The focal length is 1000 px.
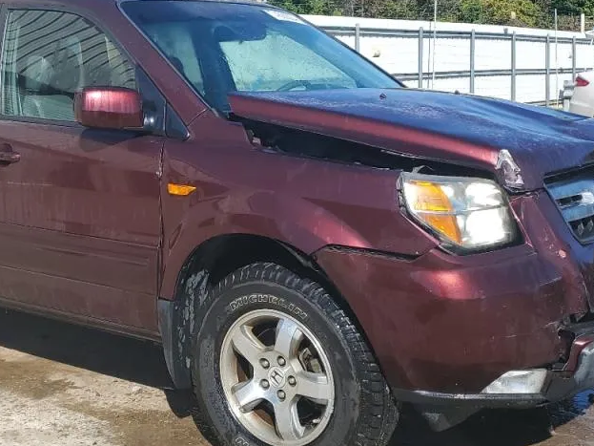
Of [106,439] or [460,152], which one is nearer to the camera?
[460,152]

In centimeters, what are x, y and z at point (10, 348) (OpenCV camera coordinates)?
(-162, 71, 555)

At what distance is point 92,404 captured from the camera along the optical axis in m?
4.65

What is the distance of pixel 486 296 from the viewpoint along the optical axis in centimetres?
338

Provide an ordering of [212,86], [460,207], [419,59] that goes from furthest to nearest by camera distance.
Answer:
[419,59], [212,86], [460,207]

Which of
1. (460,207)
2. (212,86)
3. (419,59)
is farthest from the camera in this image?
(419,59)

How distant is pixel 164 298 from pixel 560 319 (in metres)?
1.50

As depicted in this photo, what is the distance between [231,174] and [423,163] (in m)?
0.73

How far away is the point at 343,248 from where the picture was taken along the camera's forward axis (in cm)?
352

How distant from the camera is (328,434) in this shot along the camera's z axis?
3671 mm

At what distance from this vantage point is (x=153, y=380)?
5.02 meters

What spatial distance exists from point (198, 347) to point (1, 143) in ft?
4.64

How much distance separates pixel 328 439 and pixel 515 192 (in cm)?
109

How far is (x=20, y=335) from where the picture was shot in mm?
5802

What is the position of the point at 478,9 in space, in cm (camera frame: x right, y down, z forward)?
(1044, -1241, 5888)

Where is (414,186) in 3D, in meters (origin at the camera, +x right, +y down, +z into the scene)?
(0.40, -0.13, 3.47)

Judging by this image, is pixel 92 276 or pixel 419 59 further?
pixel 419 59

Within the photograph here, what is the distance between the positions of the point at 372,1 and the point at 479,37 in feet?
113

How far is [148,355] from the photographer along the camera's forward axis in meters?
5.49

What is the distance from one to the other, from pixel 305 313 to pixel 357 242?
0.34m

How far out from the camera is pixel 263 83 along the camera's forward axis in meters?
4.43

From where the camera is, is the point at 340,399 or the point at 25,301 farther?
the point at 25,301

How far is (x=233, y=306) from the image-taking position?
380 centimetres
